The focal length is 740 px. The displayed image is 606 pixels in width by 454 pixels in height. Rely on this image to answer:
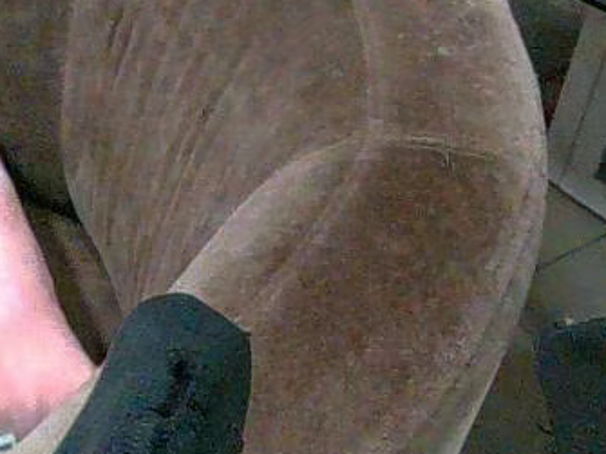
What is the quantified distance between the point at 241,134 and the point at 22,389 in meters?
0.234

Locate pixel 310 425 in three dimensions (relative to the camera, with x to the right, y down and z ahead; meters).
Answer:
(0.002, 0.069, 0.251)

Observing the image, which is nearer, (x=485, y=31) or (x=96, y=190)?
(x=485, y=31)

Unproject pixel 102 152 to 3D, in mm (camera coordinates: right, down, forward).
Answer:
(-175, -64, 651)

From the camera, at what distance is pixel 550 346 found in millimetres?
101

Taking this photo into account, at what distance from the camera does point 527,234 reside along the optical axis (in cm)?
31.3

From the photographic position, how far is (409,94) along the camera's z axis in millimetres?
361

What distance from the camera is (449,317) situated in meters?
0.278

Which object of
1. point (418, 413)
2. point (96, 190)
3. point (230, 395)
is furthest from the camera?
point (96, 190)

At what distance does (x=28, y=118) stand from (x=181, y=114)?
0.943 feet

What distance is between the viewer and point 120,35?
627 mm

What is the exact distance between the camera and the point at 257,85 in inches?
17.71

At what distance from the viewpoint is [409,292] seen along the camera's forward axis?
28.2cm

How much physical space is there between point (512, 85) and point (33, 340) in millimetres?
365

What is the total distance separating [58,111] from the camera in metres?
0.723

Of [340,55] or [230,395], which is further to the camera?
[340,55]

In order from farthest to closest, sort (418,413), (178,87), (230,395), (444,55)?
(178,87)
(444,55)
(418,413)
(230,395)

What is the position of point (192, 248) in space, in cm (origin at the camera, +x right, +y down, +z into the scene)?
(-6.7, 1.4, 44.9)

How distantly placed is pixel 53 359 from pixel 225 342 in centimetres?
46.9

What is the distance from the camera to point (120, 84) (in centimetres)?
62.3

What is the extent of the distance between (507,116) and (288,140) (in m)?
0.111

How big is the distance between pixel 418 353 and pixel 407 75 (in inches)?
6.36

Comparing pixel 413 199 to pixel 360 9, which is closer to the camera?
pixel 413 199
